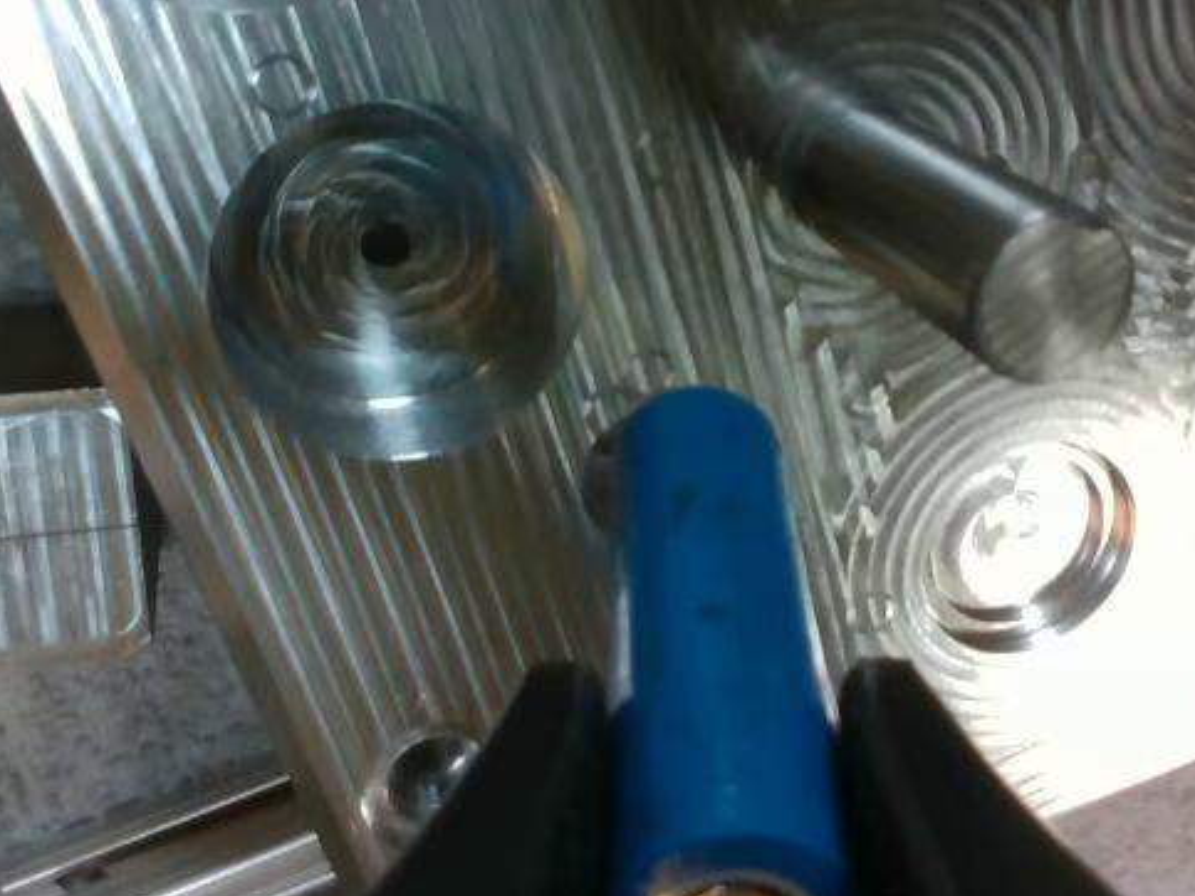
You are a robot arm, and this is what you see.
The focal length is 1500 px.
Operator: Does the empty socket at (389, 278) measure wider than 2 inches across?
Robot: nope
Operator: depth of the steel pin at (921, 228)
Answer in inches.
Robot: about 5.8 inches
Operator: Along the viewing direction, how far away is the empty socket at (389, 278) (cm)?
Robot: about 16.8 centimetres
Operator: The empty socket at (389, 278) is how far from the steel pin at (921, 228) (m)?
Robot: about 0.060 metres
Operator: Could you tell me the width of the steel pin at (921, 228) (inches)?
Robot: about 0.6 inches
